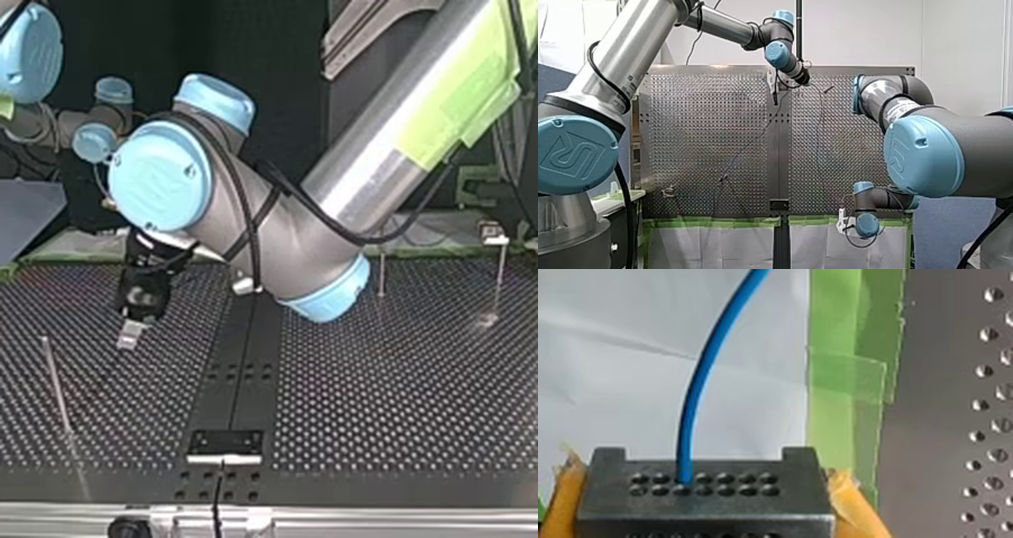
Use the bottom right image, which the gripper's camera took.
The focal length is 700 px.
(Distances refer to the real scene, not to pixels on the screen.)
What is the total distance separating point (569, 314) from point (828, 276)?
0.607 ft

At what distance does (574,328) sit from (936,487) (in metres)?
0.234

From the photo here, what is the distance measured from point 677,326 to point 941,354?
0.465 feet

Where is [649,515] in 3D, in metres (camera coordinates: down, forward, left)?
(0.018, 0.111, 0.020)

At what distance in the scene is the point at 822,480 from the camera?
123 millimetres

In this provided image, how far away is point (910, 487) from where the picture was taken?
15.46 inches

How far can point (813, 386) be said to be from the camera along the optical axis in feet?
1.211

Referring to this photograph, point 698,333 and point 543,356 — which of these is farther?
point 543,356

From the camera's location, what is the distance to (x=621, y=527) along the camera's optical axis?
0.112m

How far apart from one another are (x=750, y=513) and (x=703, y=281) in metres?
0.257

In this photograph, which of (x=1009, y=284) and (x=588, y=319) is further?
(x=588, y=319)

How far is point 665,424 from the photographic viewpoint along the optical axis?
0.446 metres

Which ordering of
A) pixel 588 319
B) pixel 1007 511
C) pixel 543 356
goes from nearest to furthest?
pixel 1007 511, pixel 588 319, pixel 543 356

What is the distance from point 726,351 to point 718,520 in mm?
273

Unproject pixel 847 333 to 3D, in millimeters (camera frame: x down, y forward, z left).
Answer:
(-33, 337, -34)

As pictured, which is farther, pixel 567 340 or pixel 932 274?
pixel 567 340

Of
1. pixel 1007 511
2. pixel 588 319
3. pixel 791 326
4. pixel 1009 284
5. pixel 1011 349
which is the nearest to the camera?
pixel 1009 284

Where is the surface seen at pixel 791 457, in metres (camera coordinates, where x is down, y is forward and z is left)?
(0.010, 0.129, -0.003)

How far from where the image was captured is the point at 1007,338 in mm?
310

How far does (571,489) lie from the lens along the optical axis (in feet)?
0.399

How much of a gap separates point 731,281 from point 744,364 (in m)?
0.051

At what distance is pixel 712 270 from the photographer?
0.348 meters

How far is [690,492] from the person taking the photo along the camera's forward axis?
0.118 meters
